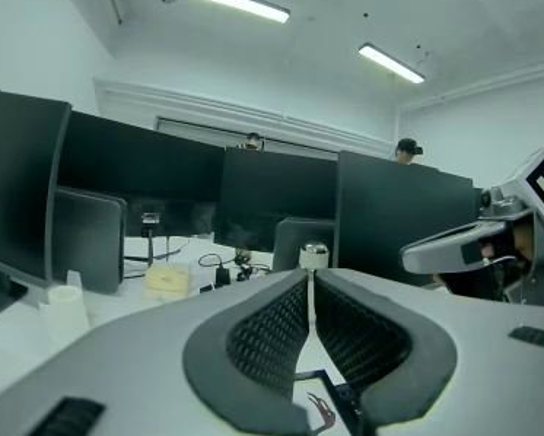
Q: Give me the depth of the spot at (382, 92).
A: 3.44 metres
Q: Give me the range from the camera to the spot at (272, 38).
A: 2.59 metres
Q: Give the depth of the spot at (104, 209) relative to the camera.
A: 0.48 metres
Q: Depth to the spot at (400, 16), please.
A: 1.73 metres
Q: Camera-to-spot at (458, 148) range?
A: 2.51 metres
